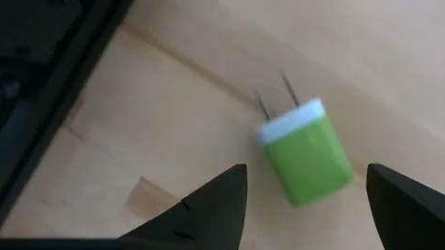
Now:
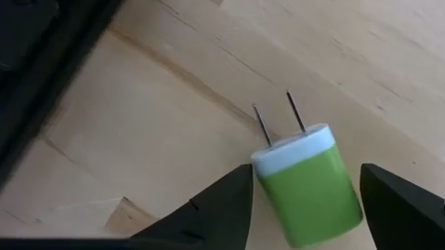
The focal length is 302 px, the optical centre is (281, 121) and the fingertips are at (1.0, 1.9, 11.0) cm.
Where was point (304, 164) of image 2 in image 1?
[299, 132]
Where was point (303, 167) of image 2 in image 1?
[298, 135]
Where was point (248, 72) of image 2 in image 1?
[246, 57]
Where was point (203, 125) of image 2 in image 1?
[209, 107]
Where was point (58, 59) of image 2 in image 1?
[79, 54]
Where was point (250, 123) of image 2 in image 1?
[250, 102]
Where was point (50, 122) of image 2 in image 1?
[71, 113]
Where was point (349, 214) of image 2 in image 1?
[341, 174]
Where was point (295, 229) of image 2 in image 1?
[294, 188]
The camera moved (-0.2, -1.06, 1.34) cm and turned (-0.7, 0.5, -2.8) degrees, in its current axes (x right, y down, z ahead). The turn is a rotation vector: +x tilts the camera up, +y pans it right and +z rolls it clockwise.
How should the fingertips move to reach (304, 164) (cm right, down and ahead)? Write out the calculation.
In image 1: (299, 132)
Lens distortion: small
Corrected for the turn = (299, 132) rotated by (0.7, -0.5, 2.8) degrees = (296, 129)
Parallax in y = 129 − 164 = -35 px
Pixels from centre = 129 − 121 = 8 px
Depth = (focal length × move down − pixels from centre × move ahead) ÷ parallax = (302 × (-1.06) − 8 × 1.34) ÷ (-35) = (-320.12 − 10.72) ÷ (-35) = -330.84 ÷ (-35) = 9.5 cm
Right of the camera = (x − centre x) × depth ÷ focal length = (304 − 281) × 9.5 ÷ 302 = 0.7 cm
Down from the camera = (y − centre y) × depth ÷ focal length = (164 − 121) × 9.5 ÷ 302 = 1.4 cm
Offset = (right, down, depth) − fingertips = (0.7, 1.4, 9.5) − (1.0, 1.9, 11.0) = (-0.3, -0.5, -1.5) cm
If I closed now, would that point be between the fingertips? maybe
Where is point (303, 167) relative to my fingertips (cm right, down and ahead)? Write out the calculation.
In image 1: (298, 135)
Lens distortion: small
Corrected for the turn = (298, 135) rotated by (0.7, -0.5, 2.8) degrees = (295, 132)
Parallax in y = 132 − 167 = -35 px
Pixels from centre = 132 − 121 = 11 px
Depth = (focal length × move down − pixels from centre × move ahead) ÷ parallax = (302 × (-1.06) − 11 × 1.34) ÷ (-35) = (-320.12 − 14.74) ÷ (-35) = -334.86 ÷ (-35) = 9.6 cm
Right of the camera = (x − centre x) × depth ÷ focal length = (303 − 281) × 9.6 ÷ 302 = 0.7 cm
Down from the camera = (y − centre y) × depth ÷ focal length = (167 − 121) × 9.6 ÷ 302 = 1.5 cm
Offset = (right, down, depth) − fingertips = (0.7, 1.5, 9.6) − (1.0, 1.9, 11.0) = (-0.3, -0.4, -1.4) cm
If I closed now, would that point be between the fingertips? yes
